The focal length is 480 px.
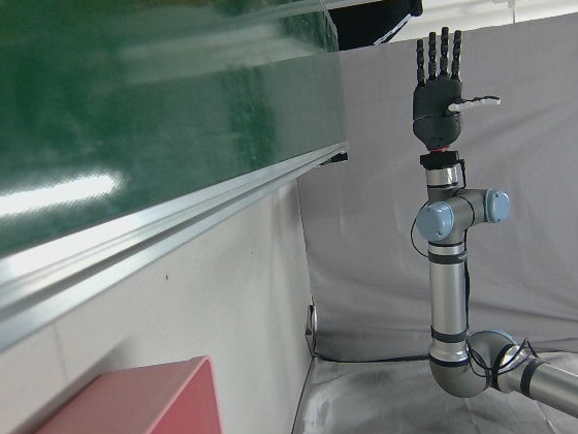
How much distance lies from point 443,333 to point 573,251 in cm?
65.0

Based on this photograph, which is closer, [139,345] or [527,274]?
[139,345]

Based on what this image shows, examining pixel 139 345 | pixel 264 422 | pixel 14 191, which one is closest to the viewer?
pixel 14 191

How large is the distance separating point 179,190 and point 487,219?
0.968m

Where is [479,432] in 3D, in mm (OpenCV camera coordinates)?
(463, 524, 1156)

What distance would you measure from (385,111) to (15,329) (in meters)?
1.434

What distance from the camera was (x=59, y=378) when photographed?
1.327 feet

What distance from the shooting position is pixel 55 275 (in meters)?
0.124

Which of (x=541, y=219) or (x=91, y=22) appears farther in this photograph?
(x=541, y=219)

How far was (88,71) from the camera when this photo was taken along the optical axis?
0.145 m

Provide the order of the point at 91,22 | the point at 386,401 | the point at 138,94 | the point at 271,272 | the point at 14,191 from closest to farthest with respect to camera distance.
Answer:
the point at 14,191, the point at 91,22, the point at 138,94, the point at 271,272, the point at 386,401

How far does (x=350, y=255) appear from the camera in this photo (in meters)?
1.557

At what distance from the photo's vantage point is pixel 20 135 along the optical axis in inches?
4.58

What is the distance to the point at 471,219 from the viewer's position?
1019 millimetres

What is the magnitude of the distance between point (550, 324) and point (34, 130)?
5.413 ft

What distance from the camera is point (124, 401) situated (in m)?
0.392

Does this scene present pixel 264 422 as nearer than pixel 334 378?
Yes

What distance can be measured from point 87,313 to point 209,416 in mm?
149

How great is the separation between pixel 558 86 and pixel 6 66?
1.531 meters

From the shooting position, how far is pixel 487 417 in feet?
3.939

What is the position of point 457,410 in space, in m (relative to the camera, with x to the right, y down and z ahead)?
(0.441, 0.506, 1.243)

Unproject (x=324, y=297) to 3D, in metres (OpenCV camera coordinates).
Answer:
(0.119, 0.268, 1.598)

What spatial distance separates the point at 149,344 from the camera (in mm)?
551
